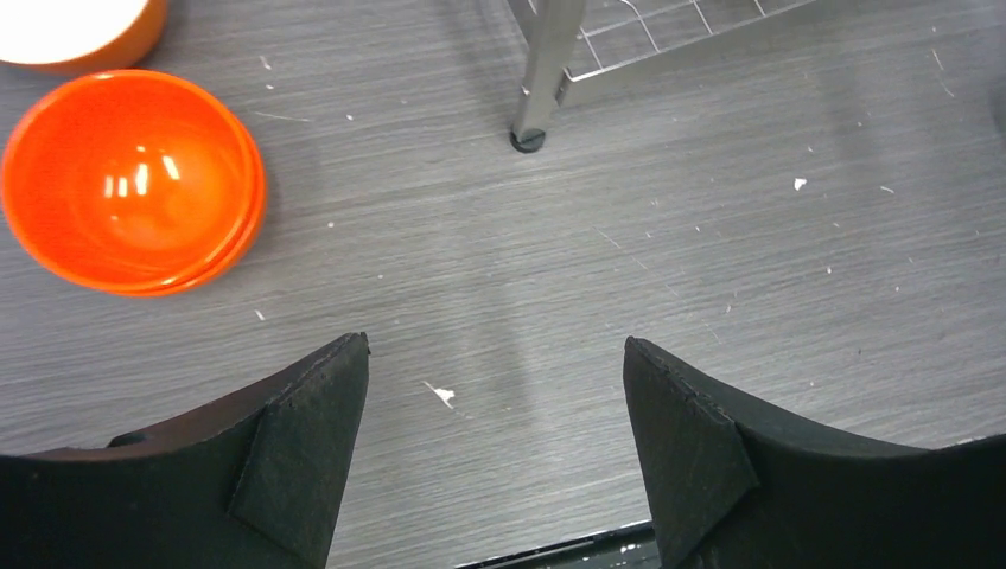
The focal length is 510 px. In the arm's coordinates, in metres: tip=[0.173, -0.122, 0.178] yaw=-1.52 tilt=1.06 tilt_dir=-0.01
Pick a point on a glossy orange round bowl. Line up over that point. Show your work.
Glossy orange round bowl: at (134, 196)
Spot straight below the gripper: (472, 368)
Error right in the picture ≈ -0.183 m
Error up in the picture ≈ 0.088 m
Picture right, in the arm's axes = (cos(yaw), sin(yaw)) = (cos(-1.52), sin(-1.52)) = (0.051, -0.999)
Picture up, in the arm's axes = (-sin(yaw), cos(yaw)) = (0.999, 0.051)
Move = error right × picture right + error up × picture up = -0.183 × (0.051, -0.999) + 0.088 × (0.999, 0.051) = (0.079, 0.187) m
Target = tip + move = (0.173, -0.122) + (0.079, 0.187) = (0.252, 0.065) m
Distance to move = √(0.079² + 0.187²) = 0.203 m
Already lined up (within 0.02 m)? 0.203 ≥ 0.02, so no
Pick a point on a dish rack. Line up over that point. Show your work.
Dish rack: at (605, 44)
Spot straight below the gripper: (472, 368)
Error right in the picture ≈ 0.089 m
Error up in the picture ≈ 0.222 m
Picture right, in the arm's axes = (cos(yaw), sin(yaw)) = (cos(-1.52), sin(-1.52)) = (0.051, -0.999)
Picture up, in the arm's axes = (-sin(yaw), cos(yaw)) = (0.999, 0.051)
Move = error right × picture right + error up × picture up = 0.089 × (0.051, -0.999) + 0.222 × (0.999, 0.051) = (0.226, -0.078) m
Target = tip + move = (0.173, -0.122) + (0.226, -0.078) = (0.399, -0.200) m
Distance to move = √(0.226² + (-0.078)²) = 0.239 m
Already lined up (within 0.02 m)? 0.239 ≥ 0.02, so no
